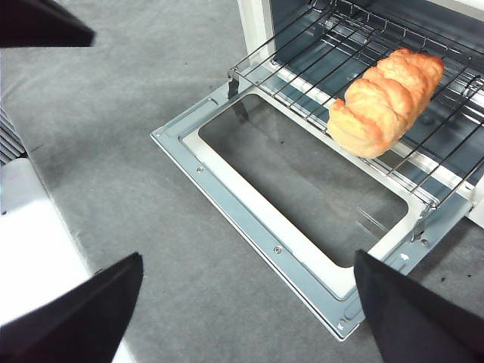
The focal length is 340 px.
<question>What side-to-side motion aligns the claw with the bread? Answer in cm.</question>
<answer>right 10.5 cm</answer>
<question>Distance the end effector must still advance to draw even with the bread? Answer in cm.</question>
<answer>approximately 16.2 cm</answer>
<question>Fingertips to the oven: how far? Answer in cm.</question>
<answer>approximately 24.4 cm</answer>
